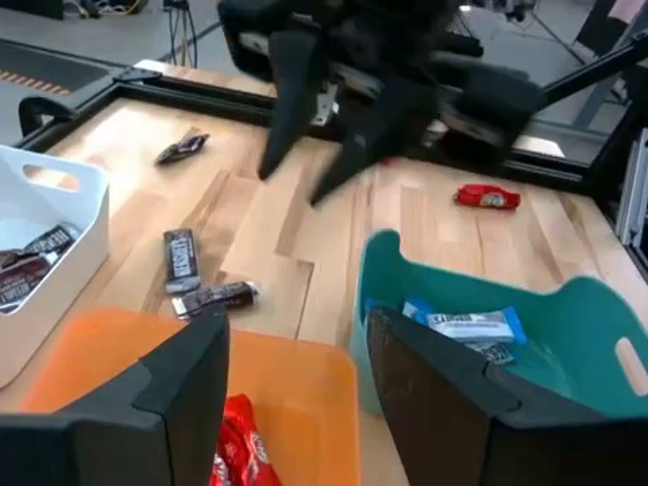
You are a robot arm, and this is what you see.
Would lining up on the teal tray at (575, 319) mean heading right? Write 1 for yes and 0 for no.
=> 1
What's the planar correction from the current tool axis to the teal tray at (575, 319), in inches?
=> To line the gripper up with the teal tray at (575, 319) in its own frame, it should move 9.8in to the right and 4.8in down.
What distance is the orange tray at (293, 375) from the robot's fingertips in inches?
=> Estimated at 8.0in.
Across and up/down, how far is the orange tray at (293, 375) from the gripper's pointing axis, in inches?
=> Move the gripper 0.5in to the right and 5.1in down.
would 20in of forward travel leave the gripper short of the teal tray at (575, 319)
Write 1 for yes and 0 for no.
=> 0
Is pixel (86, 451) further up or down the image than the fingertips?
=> Pixel (86, 451) is further down in the image.
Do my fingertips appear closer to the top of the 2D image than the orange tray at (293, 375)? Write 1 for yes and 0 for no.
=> 1.
